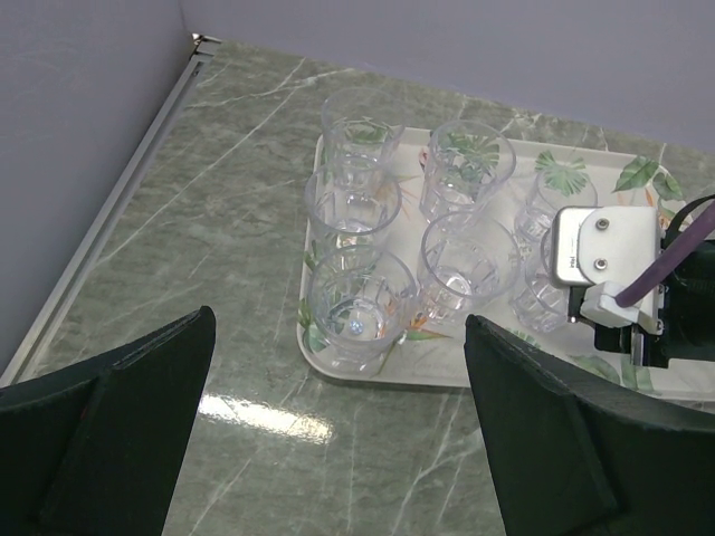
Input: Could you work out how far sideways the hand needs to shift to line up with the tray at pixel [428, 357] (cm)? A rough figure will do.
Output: 7 centimeters to the right
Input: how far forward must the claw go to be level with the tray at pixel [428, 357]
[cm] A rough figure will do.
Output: about 12 centimeters
